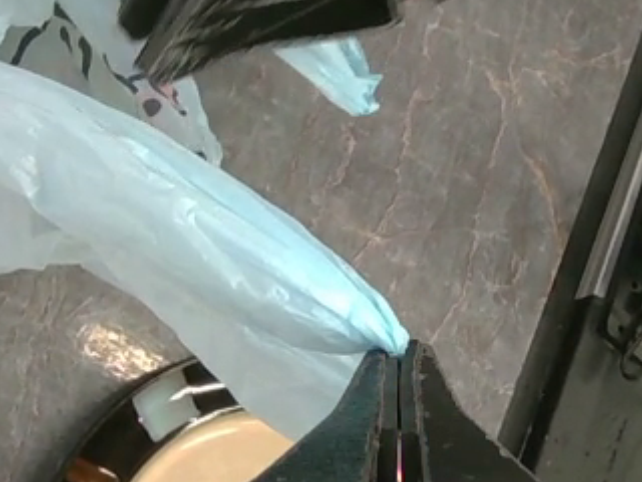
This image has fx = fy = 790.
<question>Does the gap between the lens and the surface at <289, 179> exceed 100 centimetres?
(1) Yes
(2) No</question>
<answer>(2) No</answer>
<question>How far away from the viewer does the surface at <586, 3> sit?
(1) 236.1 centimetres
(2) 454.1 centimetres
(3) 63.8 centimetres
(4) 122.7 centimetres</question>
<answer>(3) 63.8 centimetres</answer>
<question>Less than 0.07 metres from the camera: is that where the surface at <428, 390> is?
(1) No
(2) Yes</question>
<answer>(1) No</answer>
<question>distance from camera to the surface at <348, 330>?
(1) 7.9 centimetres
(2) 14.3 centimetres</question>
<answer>(2) 14.3 centimetres</answer>
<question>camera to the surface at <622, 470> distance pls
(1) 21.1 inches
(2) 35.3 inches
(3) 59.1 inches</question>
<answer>(1) 21.1 inches</answer>
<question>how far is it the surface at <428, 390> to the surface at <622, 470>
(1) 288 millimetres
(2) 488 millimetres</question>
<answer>(2) 488 millimetres</answer>
